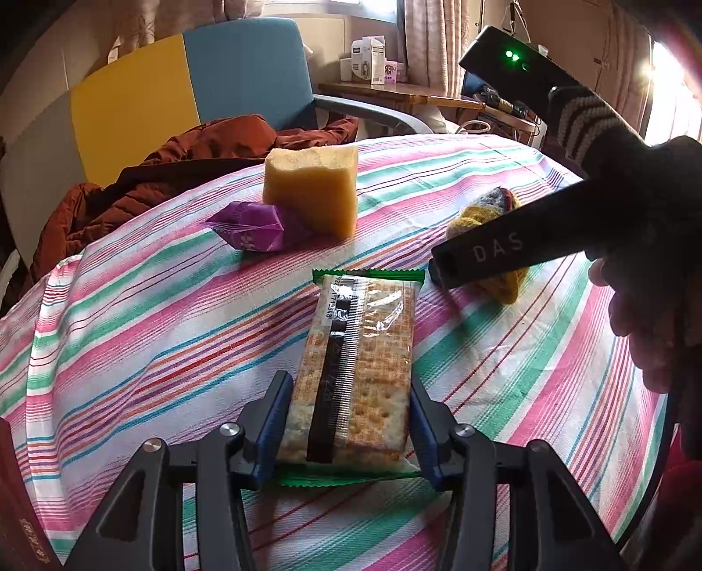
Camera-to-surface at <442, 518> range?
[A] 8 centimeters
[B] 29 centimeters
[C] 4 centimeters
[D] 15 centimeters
A
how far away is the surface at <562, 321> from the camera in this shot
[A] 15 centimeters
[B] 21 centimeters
A
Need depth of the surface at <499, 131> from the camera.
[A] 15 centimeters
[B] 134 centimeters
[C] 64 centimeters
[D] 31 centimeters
B
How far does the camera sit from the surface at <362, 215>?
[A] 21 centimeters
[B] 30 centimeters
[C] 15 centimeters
A
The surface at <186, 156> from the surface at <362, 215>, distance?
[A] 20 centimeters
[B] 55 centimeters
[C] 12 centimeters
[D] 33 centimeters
D
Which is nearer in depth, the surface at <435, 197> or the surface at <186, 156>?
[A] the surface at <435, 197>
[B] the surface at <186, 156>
A
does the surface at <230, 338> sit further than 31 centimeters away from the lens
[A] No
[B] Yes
A
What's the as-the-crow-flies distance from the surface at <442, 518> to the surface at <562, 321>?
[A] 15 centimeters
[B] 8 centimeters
A
